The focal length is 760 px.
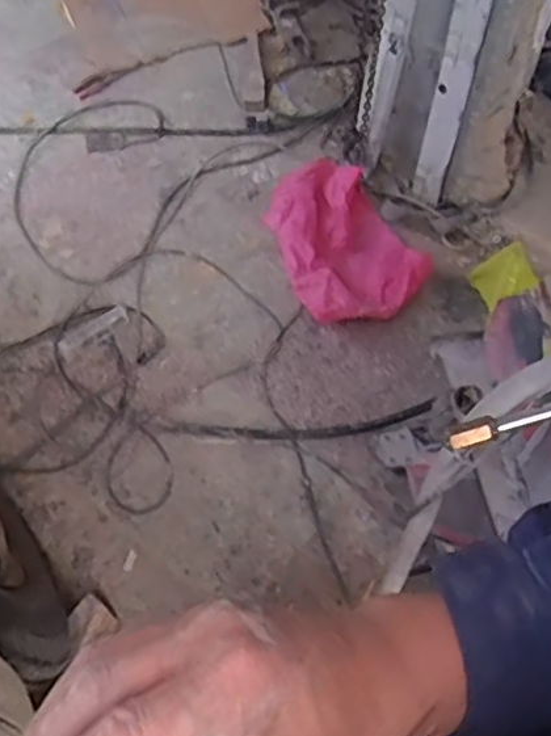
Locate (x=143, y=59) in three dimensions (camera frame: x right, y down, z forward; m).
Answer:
(-0.392, -0.917, 2.223)

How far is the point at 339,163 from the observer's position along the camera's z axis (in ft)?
6.738

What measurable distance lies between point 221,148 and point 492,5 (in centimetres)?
81.6

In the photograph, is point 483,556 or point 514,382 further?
point 514,382

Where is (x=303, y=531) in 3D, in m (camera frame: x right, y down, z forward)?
(0.057, 0.326, 1.544)

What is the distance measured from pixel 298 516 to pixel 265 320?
0.472 m

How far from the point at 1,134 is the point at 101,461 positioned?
3.426ft

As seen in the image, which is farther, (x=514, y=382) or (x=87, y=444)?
(x=87, y=444)

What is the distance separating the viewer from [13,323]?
179.9cm

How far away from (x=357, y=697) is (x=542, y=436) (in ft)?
2.424

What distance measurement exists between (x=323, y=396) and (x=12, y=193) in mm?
982

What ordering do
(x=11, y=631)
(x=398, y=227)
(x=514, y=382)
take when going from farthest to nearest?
(x=398, y=227) → (x=11, y=631) → (x=514, y=382)

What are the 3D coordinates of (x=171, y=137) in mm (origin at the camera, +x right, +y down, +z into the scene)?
(-289, -639, 2079)

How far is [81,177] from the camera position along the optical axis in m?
2.034

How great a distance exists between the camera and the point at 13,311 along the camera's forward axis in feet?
5.968

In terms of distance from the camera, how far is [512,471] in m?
1.022

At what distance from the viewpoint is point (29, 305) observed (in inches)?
71.99

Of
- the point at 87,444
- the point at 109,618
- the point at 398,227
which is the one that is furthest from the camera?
the point at 398,227

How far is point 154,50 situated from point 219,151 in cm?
45.0

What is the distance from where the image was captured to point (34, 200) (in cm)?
198.9

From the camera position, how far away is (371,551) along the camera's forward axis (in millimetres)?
1528

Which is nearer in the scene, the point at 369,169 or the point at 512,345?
the point at 512,345

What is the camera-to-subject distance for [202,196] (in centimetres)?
198.5
